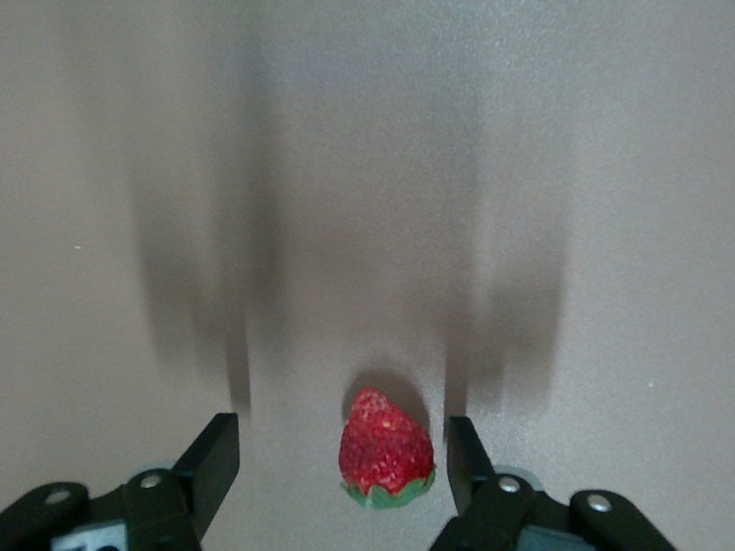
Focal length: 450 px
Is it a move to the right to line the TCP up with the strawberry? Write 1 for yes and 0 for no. 1
